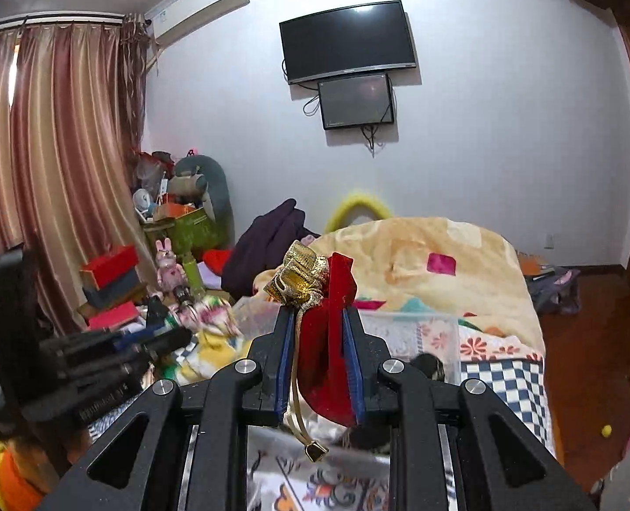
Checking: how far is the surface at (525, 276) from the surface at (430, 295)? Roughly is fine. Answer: Around 988 mm.
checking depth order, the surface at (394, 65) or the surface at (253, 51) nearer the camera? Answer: Going with the surface at (394, 65).
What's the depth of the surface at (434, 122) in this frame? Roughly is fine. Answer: 1245 mm.
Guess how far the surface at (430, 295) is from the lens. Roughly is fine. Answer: Around 562 mm.
